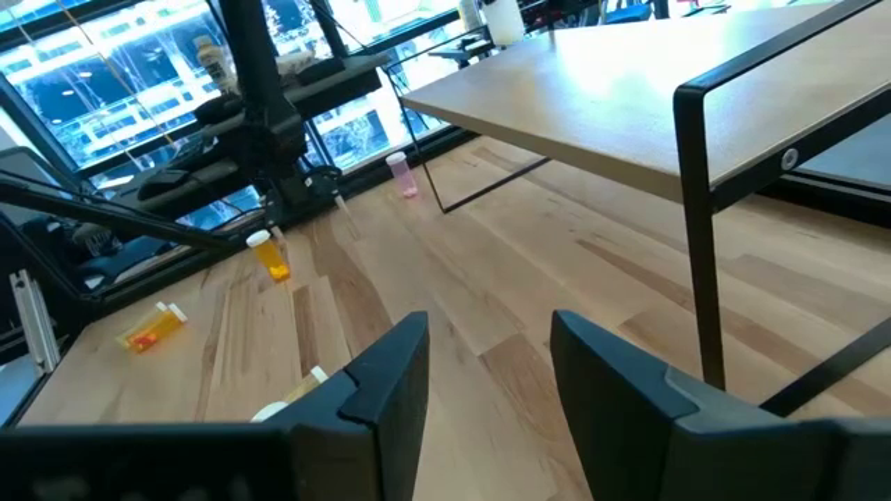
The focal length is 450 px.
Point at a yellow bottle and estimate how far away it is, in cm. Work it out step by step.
Position in the image: (261, 242)
Opposite edges: (255, 233), (281, 280)
Size in pixels = √((281 − 255)² + (280 − 233)²) = 54 px
Real size ≈ 6.6 cm
Depth = focal length × real size / size in pixels = 450 × 6.6 / 54 = 55.0 cm
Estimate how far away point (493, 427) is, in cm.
27.7
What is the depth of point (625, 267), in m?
0.357
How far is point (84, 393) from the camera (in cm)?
48.5
